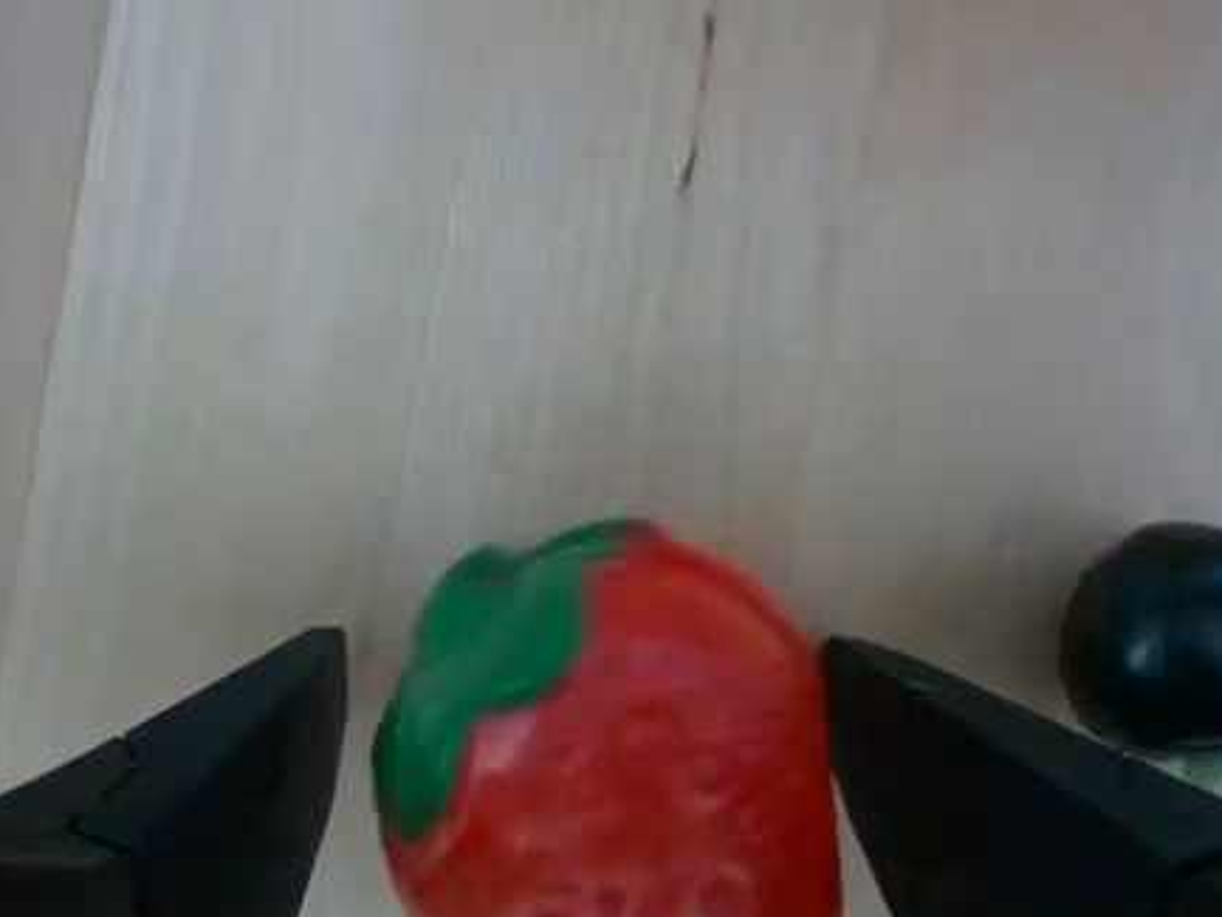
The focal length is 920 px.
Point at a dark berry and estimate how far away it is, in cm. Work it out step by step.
Pixel: (1206, 636)
Edge pixels: (1206, 526), (1206, 754)
Apparent size = 754 - 526 = 228 px
Real size ~ 2.3 cm
Depth = focal length * real size / apparent size = 920 * 2.3 / 228 = 9.3 cm
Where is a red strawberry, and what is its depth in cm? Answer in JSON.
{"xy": [611, 763], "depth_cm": 8.2}
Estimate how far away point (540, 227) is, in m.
0.104
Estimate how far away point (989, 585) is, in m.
0.101
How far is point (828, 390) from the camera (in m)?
0.102
